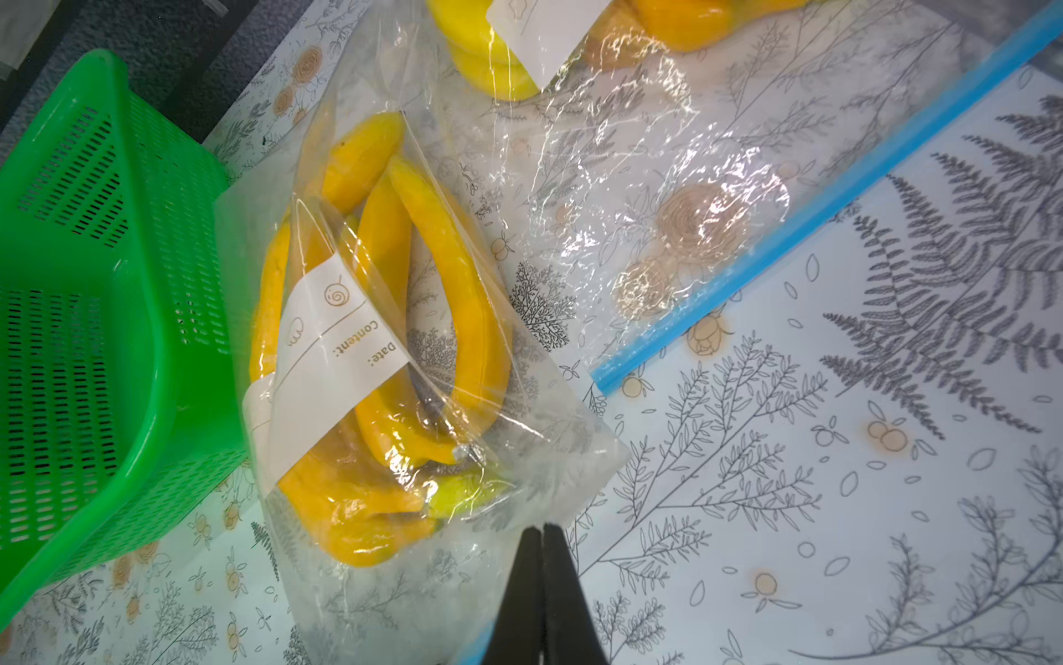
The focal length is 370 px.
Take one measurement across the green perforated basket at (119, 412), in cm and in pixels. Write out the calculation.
Physical span ≈ 35.9 cm
Edge pixels: (122, 62), (122, 553)
Apparent span = 553 - 62 = 491 px
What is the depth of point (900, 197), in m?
0.170
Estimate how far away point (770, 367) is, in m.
0.177
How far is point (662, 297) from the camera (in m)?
0.201
